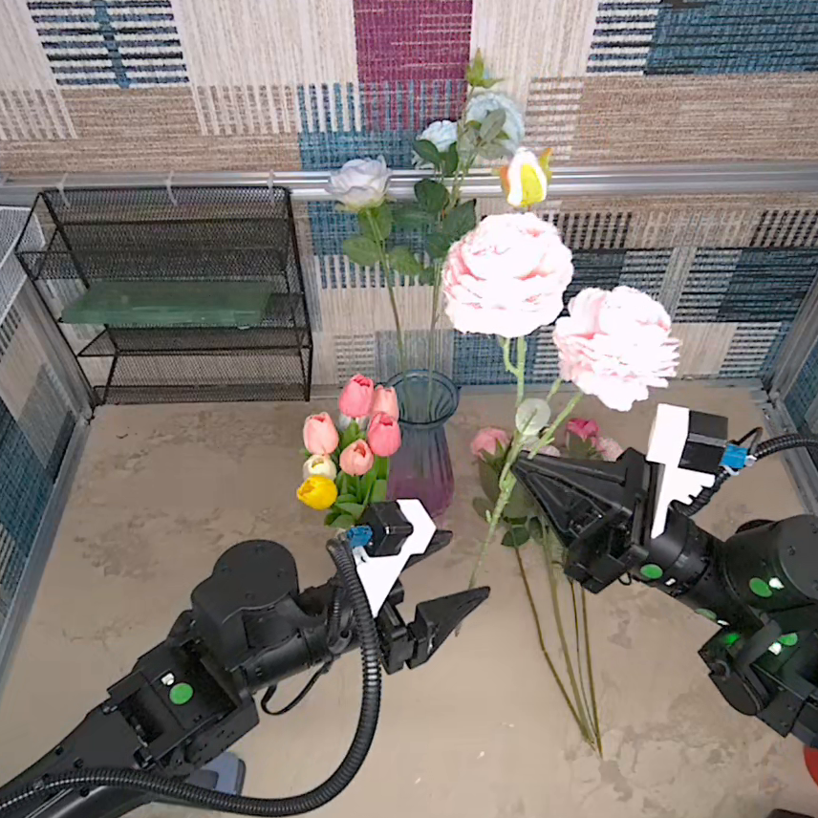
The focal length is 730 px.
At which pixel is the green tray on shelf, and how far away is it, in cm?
(133, 302), 99.4 cm
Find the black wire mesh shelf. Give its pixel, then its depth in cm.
(158, 291), 107.7 cm
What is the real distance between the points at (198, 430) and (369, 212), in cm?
50.6
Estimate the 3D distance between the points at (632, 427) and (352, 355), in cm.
48.1
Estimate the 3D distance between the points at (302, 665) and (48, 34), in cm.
76.5
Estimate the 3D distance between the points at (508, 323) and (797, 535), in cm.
23.8
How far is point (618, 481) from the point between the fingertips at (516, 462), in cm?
7.5
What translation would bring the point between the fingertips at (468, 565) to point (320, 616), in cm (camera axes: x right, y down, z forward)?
-11.8, 2.9, -7.2
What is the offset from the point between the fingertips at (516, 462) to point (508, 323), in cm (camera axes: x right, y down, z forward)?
-2.3, -8.2, -11.9
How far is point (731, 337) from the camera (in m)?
1.20
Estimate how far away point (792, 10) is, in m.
0.82
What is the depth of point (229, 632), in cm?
47.6
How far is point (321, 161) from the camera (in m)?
0.96
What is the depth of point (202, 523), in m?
1.07
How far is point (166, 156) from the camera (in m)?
0.94
